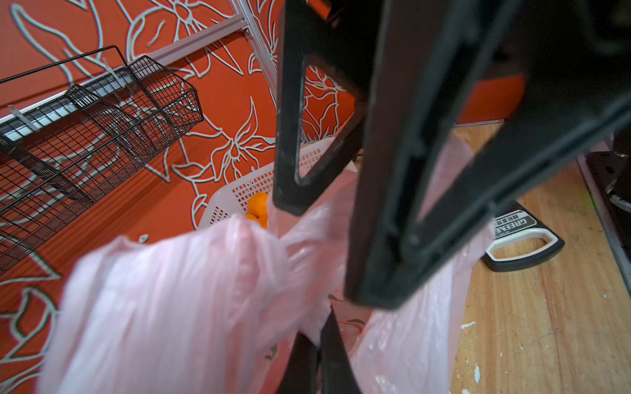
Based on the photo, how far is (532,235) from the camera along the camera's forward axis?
12.19 inches

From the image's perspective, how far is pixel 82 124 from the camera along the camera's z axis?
1.300ft

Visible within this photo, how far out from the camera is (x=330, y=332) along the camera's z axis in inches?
3.00

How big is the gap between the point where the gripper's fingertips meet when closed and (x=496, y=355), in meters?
0.281

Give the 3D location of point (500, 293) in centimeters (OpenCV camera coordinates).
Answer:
(23.4, 12.5, 28.6)

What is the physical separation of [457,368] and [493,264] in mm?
136

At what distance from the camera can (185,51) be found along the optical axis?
52.5 centimetres

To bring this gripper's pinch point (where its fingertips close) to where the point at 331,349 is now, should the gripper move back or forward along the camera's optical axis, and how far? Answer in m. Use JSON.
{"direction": "back", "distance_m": 0.026}

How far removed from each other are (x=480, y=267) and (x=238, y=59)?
30.13 inches

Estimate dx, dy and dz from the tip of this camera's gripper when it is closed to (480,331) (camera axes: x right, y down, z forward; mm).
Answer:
(196, 110, 173)

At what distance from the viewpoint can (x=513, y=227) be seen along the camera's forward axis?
1.056 ft

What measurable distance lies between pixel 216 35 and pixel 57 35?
309 millimetres

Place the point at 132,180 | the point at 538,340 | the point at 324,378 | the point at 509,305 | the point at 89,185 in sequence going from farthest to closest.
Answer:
the point at 132,180
the point at 89,185
the point at 509,305
the point at 538,340
the point at 324,378

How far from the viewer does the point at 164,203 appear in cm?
51.9

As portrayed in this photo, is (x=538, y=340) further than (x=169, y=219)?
No

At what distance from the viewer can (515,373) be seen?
0.770ft

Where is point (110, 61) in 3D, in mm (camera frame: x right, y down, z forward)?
(-404, -233, 427)

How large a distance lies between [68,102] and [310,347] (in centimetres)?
54.3

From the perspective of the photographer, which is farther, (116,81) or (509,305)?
(116,81)

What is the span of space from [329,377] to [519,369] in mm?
303

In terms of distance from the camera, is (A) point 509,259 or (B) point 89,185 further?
(B) point 89,185

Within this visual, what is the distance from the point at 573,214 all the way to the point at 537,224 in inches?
2.25

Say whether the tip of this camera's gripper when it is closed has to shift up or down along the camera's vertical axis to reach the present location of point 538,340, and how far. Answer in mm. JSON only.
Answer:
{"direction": "down", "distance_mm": 106}

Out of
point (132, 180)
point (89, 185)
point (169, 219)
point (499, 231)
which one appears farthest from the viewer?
point (169, 219)

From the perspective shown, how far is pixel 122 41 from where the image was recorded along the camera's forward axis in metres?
0.443

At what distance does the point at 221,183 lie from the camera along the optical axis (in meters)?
0.638

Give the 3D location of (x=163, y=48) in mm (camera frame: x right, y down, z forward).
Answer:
(-341, -290, 482)
